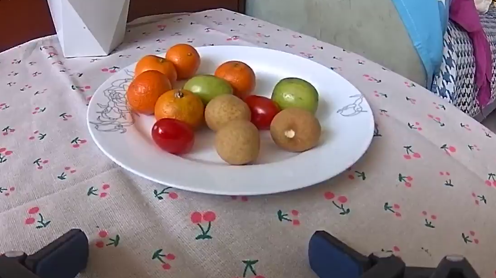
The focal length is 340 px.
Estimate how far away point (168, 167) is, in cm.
18.8
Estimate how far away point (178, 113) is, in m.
0.209
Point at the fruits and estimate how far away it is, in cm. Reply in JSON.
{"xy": [226, 109], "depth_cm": 20.4}
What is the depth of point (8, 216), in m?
0.168
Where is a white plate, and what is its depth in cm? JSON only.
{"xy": [339, 149], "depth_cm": 19.3}
